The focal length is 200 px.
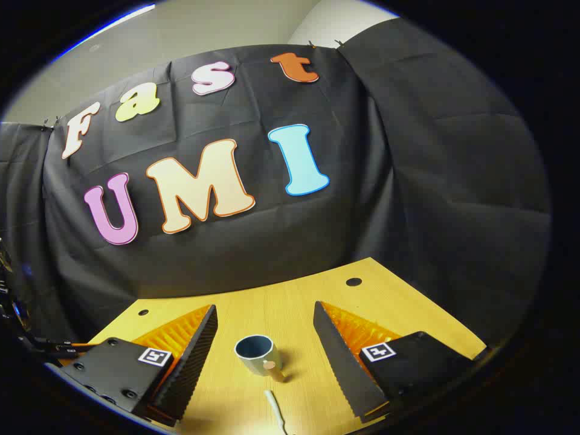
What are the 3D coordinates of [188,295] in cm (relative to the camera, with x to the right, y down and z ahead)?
(-41.1, 36.8, 66.6)

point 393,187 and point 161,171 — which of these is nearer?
point 161,171

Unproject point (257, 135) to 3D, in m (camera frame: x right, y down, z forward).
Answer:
(-0.113, -0.352, 0.661)

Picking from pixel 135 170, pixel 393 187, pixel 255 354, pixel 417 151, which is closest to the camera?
pixel 255 354

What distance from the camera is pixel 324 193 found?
710 mm

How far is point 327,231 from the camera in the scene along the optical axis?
0.73 metres

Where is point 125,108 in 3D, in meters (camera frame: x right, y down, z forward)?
(-0.651, -0.540, 0.453)

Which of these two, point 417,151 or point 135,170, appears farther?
point 417,151

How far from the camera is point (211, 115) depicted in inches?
24.05

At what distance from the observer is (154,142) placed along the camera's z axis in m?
0.55

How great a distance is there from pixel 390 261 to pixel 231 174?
0.80 metres

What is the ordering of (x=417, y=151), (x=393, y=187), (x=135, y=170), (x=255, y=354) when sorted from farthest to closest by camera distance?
(x=393, y=187), (x=417, y=151), (x=135, y=170), (x=255, y=354)

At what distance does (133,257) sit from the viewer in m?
0.59

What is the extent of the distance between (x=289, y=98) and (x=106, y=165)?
0.81 m

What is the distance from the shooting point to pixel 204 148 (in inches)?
24.31

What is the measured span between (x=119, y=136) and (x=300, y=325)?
0.97 metres

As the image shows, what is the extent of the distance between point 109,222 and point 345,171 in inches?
38.61

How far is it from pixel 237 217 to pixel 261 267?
232 millimetres

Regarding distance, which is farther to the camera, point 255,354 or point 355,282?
point 355,282

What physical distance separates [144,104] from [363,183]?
3.229 ft

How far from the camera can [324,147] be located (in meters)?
0.70

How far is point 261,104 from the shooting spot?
0.65 meters

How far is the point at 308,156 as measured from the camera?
693 millimetres
